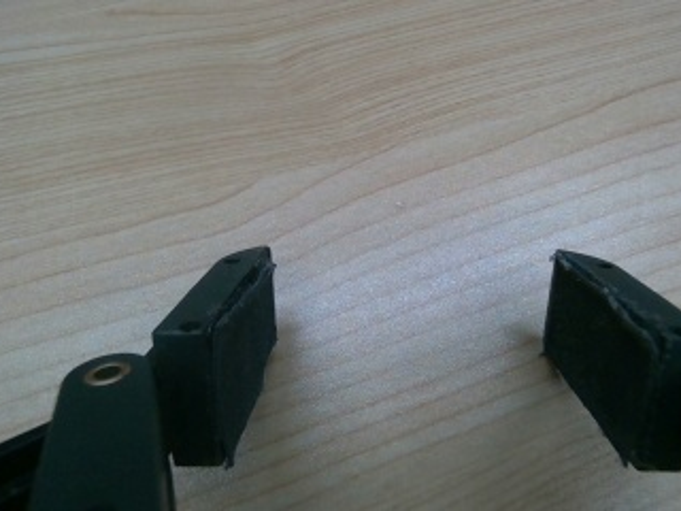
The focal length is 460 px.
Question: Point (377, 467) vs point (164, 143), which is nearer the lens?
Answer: point (377, 467)

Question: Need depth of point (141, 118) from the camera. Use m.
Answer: 0.146m

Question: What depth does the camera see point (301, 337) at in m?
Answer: 0.108m

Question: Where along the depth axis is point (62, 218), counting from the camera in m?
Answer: 0.129m

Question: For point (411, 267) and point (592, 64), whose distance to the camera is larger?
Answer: point (592, 64)

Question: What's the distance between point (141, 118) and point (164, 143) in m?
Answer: 0.014m

